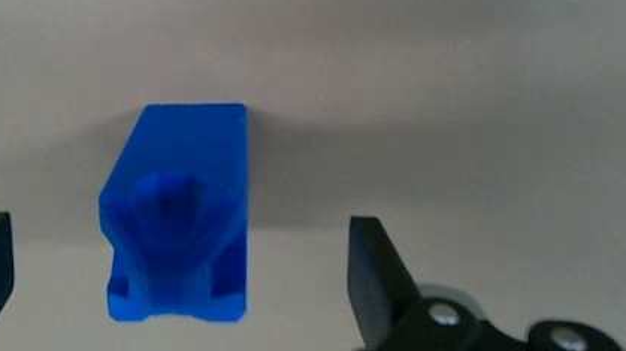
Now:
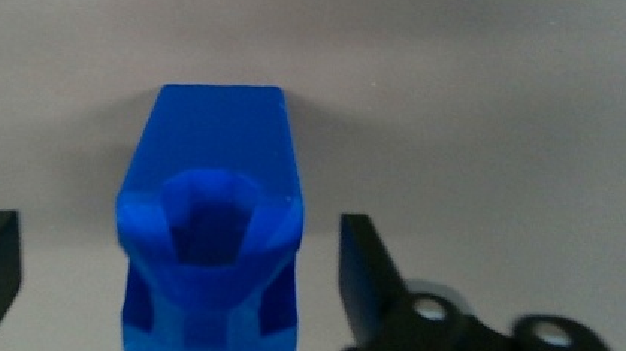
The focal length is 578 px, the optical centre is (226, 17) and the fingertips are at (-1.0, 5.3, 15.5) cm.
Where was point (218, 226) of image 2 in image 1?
[181, 215]
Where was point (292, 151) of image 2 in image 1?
[244, 155]
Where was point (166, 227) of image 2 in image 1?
[138, 218]
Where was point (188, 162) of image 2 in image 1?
[158, 166]
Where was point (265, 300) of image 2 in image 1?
[213, 271]
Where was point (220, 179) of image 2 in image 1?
[182, 179]
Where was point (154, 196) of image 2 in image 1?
[128, 194]
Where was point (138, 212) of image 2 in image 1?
[114, 208]
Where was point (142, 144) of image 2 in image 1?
[123, 154]
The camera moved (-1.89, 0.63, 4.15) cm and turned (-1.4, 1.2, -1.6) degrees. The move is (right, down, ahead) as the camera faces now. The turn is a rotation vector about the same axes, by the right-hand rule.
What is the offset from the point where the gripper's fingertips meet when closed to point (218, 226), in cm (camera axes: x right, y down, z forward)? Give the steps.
Match in image 1: (181, 215)
Lens distortion: small
Corrected for the turn = (181, 215) rotated by (1.4, -1.2, 1.6) degrees = (164, 198)
Shift in x = 164 - 218 = -54 px
Pixels from centre = 164 - 226 = -62 px
Depth = (focal length × move right - pixels from centre × move ahead) / shift = (578 × (-1.89) - (-62) × 4.15) / (-54) = (-1092.42 - (-257.3)) / (-54) = -835.12 / (-54) = 15.5 cm
Right of the camera = (x - centre x) × depth / focal length = (218 - 226) × 15.5 / 578 = -0.2 cm
Down from the camera = (y - centre y) × depth / focal length = (226 - 17) × 15.5 / 578 = 5.6 cm
Offset = (right, down, depth) - fingertips = (-0.2, 5.6, 15.5) - (-1.0, 5.3, 15.5) = (0.8, 0.3, 0.0) cm
Is that point where the fingertips would close? yes
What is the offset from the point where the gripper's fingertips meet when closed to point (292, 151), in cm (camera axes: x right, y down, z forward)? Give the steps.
Match in image 1: (244, 155)
Lens distortion: small
Corrected for the turn = (244, 155) rotated by (1.4, -1.2, 1.6) degrees = (228, 140)
Shift in x = 228 - 292 = -64 px
Pixels from centre = 228 - 226 = 2 px
Depth = (focal length × move right - pixels from centre × move ahead) / shift = (578 × (-1.89) - 2 × 4.15) / (-64) = (-1092.42 - 8.3) / (-64) = -1100.72 / (-64) = 17.2 cm
Right of the camera = (x - centre x) × depth / focal length = (292 - 226) × 17.2 / 578 = 2.0 cm
Down from the camera = (y - centre y) × depth / focal length = (151 - 17) × 17.2 / 578 = 4.0 cm
Offset = (right, down, depth) - fingertips = (2.0, 4.0, 17.2) - (-1.0, 5.3, 15.5) = (3.0, -1.3, 1.7) cm
Is that point where the fingertips would close? no
